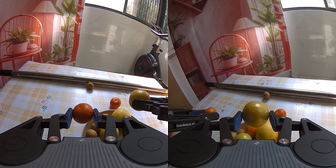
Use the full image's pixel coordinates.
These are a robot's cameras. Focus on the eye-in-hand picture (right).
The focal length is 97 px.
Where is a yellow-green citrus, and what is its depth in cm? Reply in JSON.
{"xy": [255, 114], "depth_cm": 13.4}
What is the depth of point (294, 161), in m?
0.037
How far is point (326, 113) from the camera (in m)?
0.242
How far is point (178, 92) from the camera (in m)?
0.902
